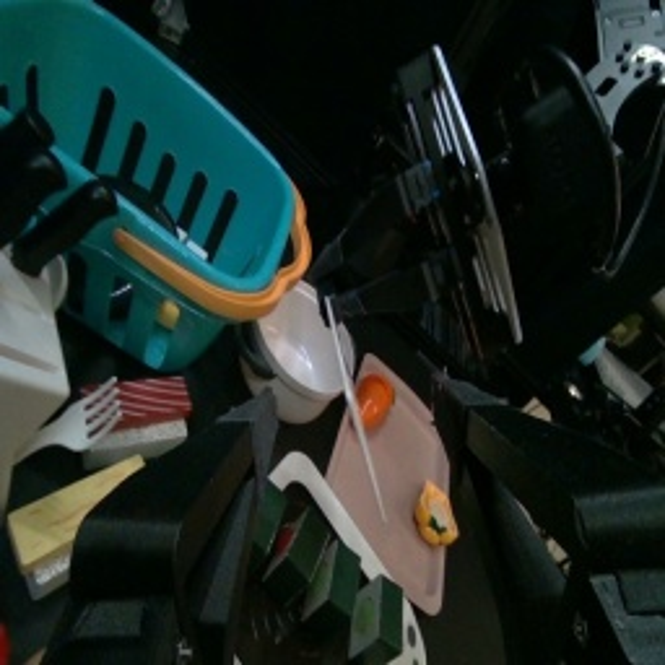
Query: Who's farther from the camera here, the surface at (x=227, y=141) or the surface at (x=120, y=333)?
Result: The surface at (x=227, y=141).
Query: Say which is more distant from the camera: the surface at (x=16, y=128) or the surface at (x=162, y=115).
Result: The surface at (x=162, y=115).
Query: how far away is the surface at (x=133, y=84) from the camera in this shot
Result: 336 mm.
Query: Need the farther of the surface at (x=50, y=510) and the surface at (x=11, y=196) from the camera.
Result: The surface at (x=50, y=510).
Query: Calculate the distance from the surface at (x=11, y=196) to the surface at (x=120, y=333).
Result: 150 mm.
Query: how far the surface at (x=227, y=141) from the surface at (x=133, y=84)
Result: 83 mm.
